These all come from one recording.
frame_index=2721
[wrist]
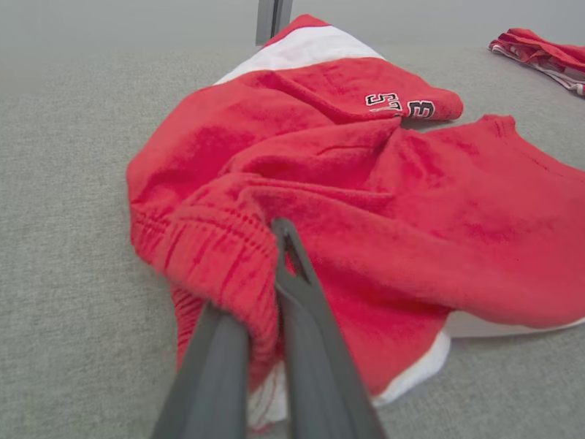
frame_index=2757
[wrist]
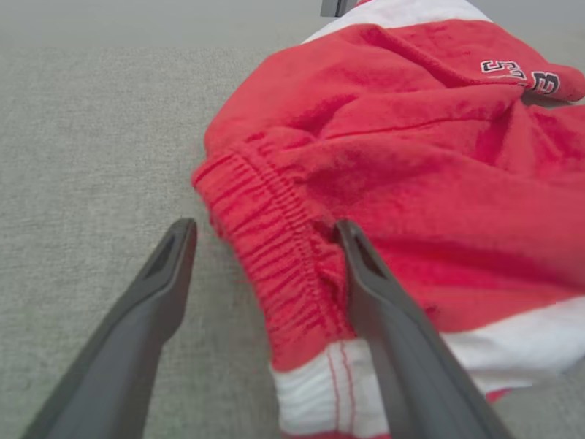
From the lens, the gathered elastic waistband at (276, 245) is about 11 cm away.
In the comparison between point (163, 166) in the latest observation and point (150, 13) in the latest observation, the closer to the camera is point (163, 166) in the latest observation.
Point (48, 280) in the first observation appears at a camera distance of 16 cm.
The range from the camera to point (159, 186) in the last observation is 16 cm.
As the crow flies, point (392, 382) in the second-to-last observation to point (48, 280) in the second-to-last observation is 16 cm.
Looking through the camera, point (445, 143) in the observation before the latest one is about 25 cm away.
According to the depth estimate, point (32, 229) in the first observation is 18 cm from the camera.
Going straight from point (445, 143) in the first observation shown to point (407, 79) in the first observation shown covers 6 cm.
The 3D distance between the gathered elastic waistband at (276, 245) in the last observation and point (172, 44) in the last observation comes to 23 cm.
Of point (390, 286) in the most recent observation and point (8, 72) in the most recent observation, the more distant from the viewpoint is point (8, 72) in the most recent observation.
